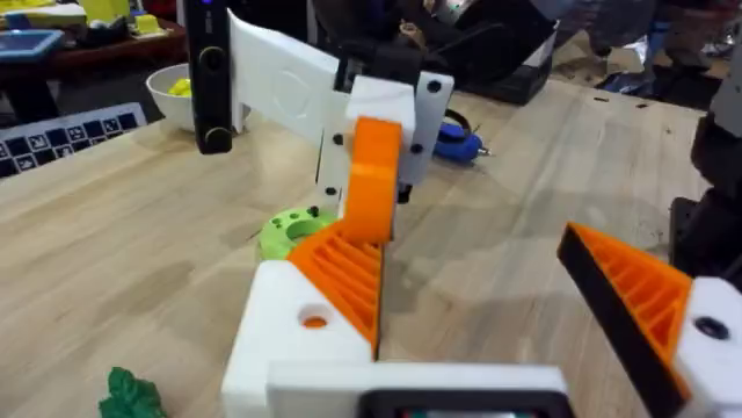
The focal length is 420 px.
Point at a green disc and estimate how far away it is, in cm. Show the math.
Position in the image: (290, 230)
Opposite edges: (258, 252), (318, 207)
Span in pixels = sqrt((318 - 258)^2 + (252 - 207)^2) = 75 px
Actual span: about 8.0 cm
Distance from the camera = focal length * actual span / span in pixels = 420 * 8.0 / 75 = 44.8 cm
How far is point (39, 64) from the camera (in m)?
1.18
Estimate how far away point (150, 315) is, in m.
0.35
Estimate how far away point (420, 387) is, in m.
0.12
